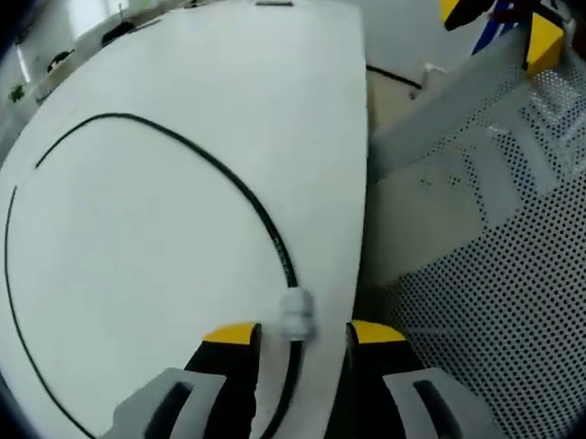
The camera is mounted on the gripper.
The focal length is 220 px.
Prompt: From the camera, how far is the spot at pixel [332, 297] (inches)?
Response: The camera is separated from the spot at pixel [332, 297] by 5.3 in.

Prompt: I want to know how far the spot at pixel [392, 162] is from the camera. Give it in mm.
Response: The z-distance from the camera to the spot at pixel [392, 162] is 202 mm.

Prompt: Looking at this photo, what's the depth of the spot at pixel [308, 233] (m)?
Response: The depth of the spot at pixel [308, 233] is 0.154 m.

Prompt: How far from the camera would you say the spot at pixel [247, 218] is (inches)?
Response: The range from the camera to the spot at pixel [247, 218] is 6.1 in.

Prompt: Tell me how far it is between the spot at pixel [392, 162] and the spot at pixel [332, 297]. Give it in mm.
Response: The distance separating the spot at pixel [392, 162] and the spot at pixel [332, 297] is roughly 150 mm.

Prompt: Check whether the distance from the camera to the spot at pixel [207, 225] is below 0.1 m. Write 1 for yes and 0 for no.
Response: 0

